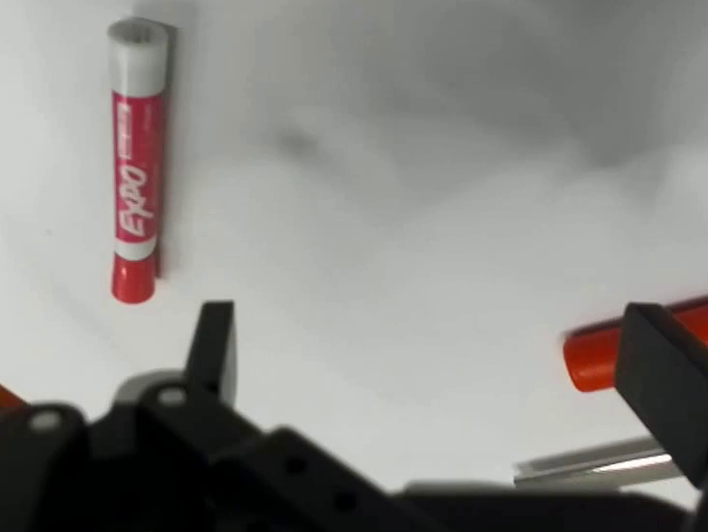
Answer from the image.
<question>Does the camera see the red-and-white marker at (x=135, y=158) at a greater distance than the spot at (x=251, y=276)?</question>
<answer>no</answer>
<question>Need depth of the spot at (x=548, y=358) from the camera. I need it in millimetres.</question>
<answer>around 305 mm</answer>
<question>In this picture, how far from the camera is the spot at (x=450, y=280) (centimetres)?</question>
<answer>around 28.1 cm</answer>
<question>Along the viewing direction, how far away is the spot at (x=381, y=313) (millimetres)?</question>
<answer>around 297 mm</answer>
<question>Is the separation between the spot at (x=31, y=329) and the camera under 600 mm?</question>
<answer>yes</answer>
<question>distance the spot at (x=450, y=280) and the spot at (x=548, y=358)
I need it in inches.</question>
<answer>around 2.3 in</answer>
